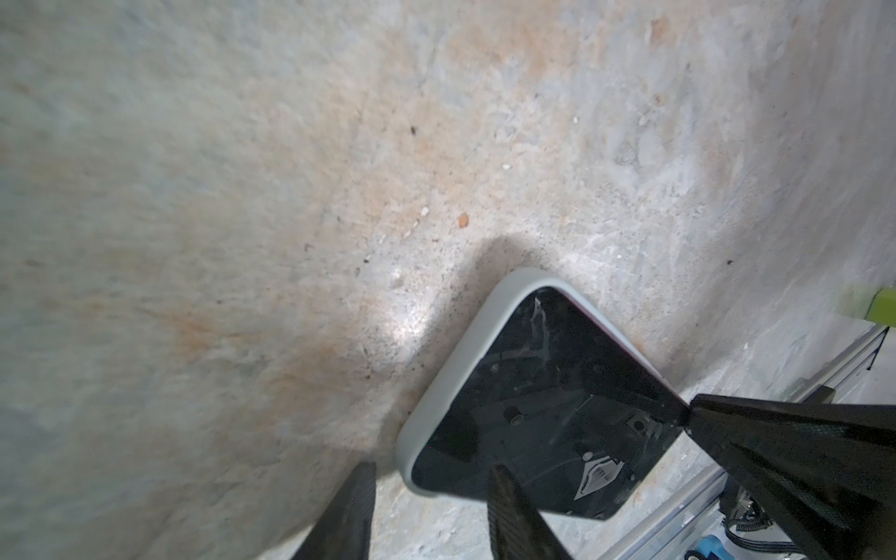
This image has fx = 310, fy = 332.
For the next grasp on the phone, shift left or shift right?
right

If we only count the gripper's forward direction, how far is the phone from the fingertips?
approximately 2.1cm

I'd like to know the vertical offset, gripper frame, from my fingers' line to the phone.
0.9cm up

